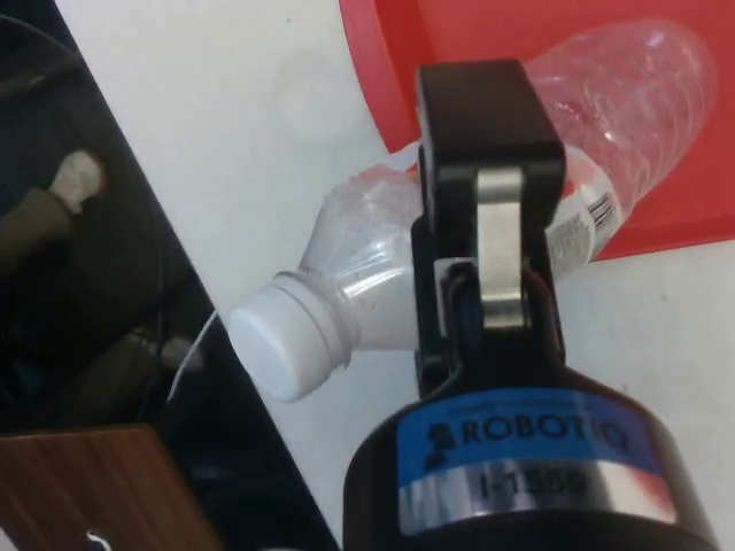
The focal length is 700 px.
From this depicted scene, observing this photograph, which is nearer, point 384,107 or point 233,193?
point 384,107

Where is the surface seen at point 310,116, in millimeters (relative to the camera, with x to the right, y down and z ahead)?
(-37, -107, 436)

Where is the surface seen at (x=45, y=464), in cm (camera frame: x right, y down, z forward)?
(-39.0, 21.2, 84.7)

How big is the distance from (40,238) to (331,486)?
1.150m

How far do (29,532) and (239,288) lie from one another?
652 mm

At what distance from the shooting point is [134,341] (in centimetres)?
159.1

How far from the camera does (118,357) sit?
154.3cm

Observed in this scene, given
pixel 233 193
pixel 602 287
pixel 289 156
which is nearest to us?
pixel 602 287

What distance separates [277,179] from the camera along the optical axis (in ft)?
1.539

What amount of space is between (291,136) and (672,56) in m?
0.239

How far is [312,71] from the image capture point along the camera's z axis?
0.422 metres

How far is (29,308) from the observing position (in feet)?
6.142

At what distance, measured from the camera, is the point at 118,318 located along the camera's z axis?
1.764 meters

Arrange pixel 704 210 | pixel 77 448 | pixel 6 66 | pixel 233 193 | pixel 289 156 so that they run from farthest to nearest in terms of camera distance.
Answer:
pixel 6 66 → pixel 77 448 → pixel 233 193 → pixel 289 156 → pixel 704 210

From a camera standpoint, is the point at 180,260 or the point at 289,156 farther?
the point at 180,260

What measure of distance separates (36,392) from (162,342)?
0.931 ft

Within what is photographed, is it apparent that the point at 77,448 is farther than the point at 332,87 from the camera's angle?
Yes

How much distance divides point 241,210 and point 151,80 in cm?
10.3

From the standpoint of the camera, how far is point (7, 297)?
1823 millimetres

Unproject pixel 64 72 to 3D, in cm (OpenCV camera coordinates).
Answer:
(-64.2, -45.5, 148.6)

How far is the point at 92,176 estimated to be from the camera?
150.7 centimetres

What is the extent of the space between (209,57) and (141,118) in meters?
0.078

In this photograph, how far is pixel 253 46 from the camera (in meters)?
0.429
